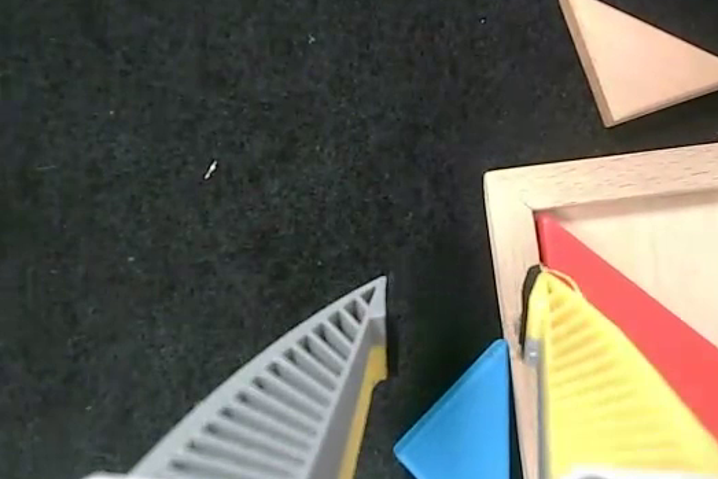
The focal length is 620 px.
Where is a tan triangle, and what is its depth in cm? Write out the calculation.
Location: (645, 58)
Edge pixels: (611, 125), (658, 27)
Size in the image = √((658 - 611)² + (125 - 27)²) = 109 px
Actual size ≈ 2.6 cm
Depth = focal length · actual size / size in the image = 620 · 2.6 / 109 = 14.8 cm
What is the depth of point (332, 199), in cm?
15.0
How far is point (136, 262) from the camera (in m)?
0.15
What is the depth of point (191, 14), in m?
0.16
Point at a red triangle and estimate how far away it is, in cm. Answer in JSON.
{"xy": [685, 346], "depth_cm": 13.6}
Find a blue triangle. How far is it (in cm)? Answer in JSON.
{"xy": [460, 444], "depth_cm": 13.3}
